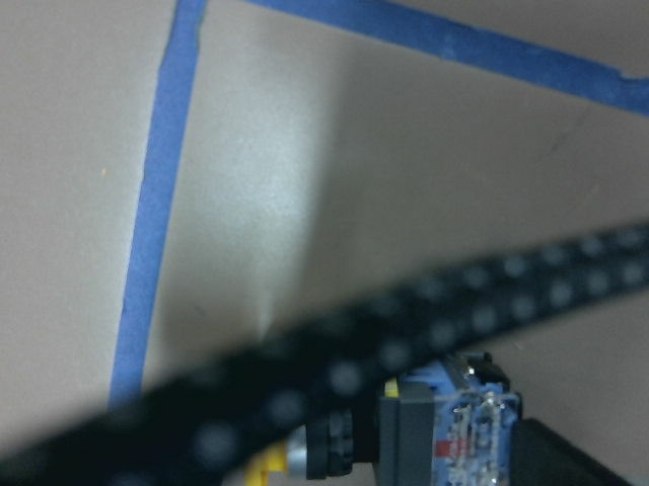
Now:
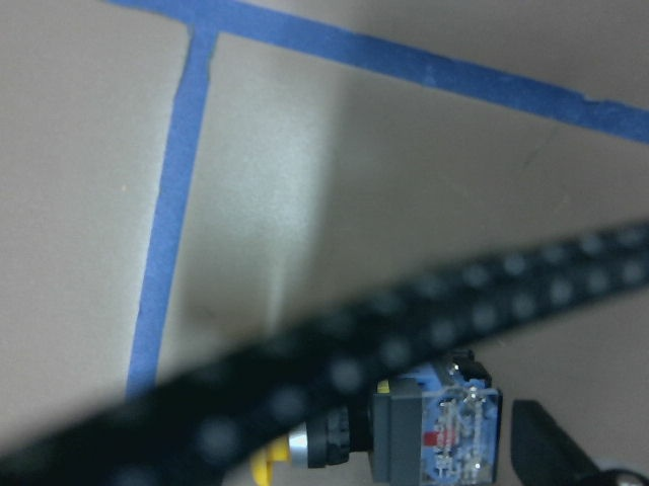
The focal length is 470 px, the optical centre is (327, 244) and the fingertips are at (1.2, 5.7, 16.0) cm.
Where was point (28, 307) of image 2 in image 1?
[1, 303]
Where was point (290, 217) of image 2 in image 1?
[290, 205]
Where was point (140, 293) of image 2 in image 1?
[124, 288]
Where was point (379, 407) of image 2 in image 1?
[386, 412]
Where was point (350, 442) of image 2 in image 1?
[353, 451]
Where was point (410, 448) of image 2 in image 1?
[419, 458]
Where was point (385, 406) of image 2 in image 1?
[393, 411]
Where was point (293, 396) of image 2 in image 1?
[292, 400]
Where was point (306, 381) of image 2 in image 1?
[305, 384]
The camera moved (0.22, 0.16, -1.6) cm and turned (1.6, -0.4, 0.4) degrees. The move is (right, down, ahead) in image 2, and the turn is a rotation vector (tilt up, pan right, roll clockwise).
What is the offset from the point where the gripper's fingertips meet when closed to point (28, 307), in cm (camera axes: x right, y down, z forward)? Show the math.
Same point in image 1: (1, 303)
Lens distortion: small
Corrected for the turn = (1, 303) rotated by (-1.6, 0.4, -0.4) degrees = (5, 318)
Parallax in x = 5 - 28 = -23 px
Pixels from centre = 5 - 327 = -322 px
Depth = (focal length · move right - pixels from centre · move ahead) / parallax = (470 · 0.22 - (-322) · (-1.6)) / (-23) = (103.4 - 515.2) / (-23) = -411.8 / (-23) = 17.9 cm
Right of the camera = (x - centre x) · depth / focal length = (28 - 327) · 17.9 / 470 = -11.4 cm
Down from the camera = (y - centre y) · depth / focal length = (307 - 244) · 17.9 / 470 = 2.4 cm
Offset = (right, down, depth) - fingertips = (-11.4, 2.4, 17.9) - (1.2, 5.7, 16.0) = (-12.6, -3.3, 1.9) cm
Would the fingertips close on that exact spot? no
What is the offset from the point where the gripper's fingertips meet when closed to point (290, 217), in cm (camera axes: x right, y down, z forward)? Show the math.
Same point in image 1: (290, 205)
Lens distortion: small
Corrected for the turn = (290, 205) rotated by (-1.6, 0.4, -0.4) degrees = (293, 218)
Parallax in x = 293 - 290 = 3 px, too small to triangulate
Estimated depth ≈ 16.1 cm
Right of the camera = (x - centre x) · depth / focal length = (290 - 327) · 16.1 / 470 = -1.3 cm
Down from the camera = (y - centre y) · depth / focal length = (217 - 244) · 16.1 / 470 = -0.9 cm
Offset = (right, down, depth) - fingertips = (-1.3, -0.9, 16.1) - (1.2, 5.7, 16.0) = (-2.5, -6.6, 0.1) cm
Would the fingertips close on that exact spot? no
